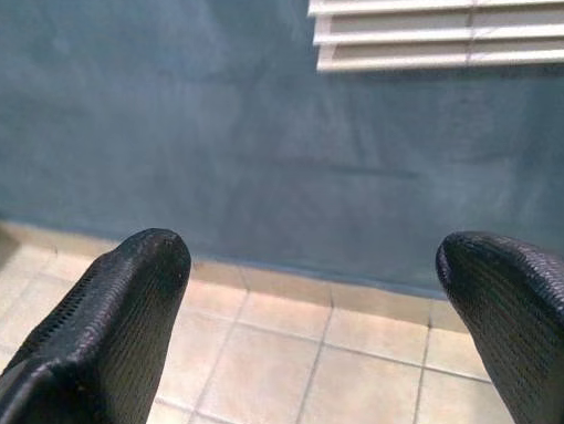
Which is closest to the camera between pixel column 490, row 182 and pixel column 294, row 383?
Pixel column 490, row 182
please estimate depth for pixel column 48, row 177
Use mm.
903 mm
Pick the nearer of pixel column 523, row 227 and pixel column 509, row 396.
Pixel column 509, row 396
